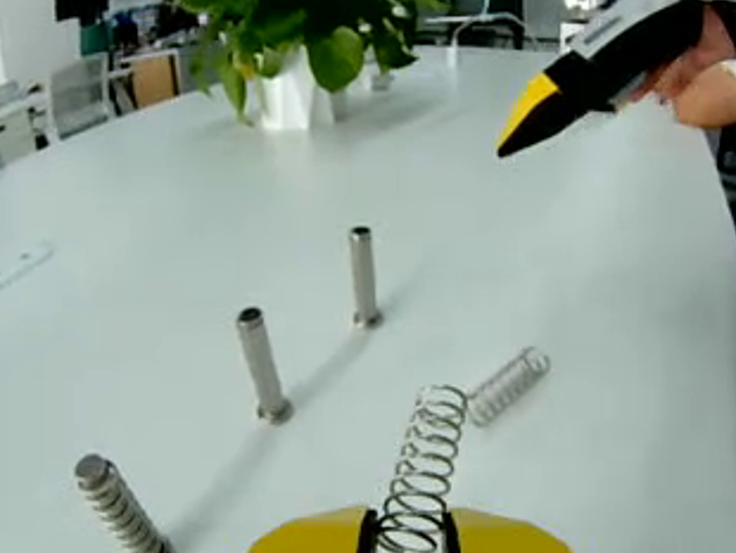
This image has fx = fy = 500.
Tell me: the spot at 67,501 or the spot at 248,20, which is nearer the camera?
the spot at 67,501
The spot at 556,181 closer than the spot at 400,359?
nope
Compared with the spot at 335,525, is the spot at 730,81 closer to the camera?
nope
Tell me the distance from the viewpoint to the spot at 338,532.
9.1 cm
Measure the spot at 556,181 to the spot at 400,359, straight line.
30.0 cm
